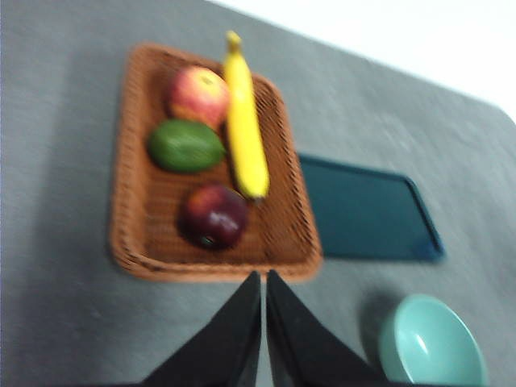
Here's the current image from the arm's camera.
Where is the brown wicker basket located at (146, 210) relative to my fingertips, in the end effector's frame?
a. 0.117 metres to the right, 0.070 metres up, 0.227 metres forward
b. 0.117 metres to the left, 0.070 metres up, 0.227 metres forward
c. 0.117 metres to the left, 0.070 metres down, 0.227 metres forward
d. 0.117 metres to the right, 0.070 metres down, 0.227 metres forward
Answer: c
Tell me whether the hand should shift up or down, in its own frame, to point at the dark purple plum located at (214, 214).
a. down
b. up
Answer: a
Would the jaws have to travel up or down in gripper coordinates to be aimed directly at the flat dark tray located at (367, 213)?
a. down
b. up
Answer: a
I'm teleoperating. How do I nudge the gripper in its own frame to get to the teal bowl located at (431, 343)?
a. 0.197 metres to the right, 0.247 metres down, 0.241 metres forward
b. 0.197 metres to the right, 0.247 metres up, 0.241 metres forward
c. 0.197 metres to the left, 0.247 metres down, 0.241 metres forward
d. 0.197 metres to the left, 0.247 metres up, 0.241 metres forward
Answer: a
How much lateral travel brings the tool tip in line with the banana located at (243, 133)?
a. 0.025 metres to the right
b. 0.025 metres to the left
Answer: b
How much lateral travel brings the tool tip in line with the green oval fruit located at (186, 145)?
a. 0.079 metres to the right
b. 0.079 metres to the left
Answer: b
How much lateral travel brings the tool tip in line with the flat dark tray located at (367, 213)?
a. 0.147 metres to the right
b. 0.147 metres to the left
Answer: a
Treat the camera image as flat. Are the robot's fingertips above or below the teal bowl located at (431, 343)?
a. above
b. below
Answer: a
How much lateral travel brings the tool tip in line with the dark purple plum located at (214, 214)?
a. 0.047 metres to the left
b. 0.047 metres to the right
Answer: a
